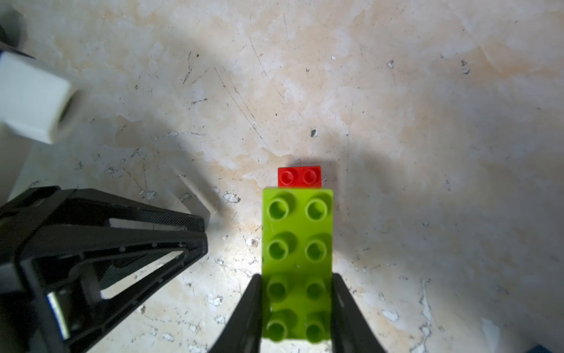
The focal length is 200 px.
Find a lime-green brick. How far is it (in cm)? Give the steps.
Pixel: (296, 210)
Edge pixels: (262, 264), (331, 266)
Size in the image = √((331 − 262)² + (266 − 264)²) = 69 px
True size ≈ 3.0 cm
Depth = focal length × true size / size in the image = 200 × 3.0 / 69 = 8.7 cm
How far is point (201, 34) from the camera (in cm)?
18.7
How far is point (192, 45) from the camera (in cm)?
18.7
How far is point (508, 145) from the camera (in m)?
0.14
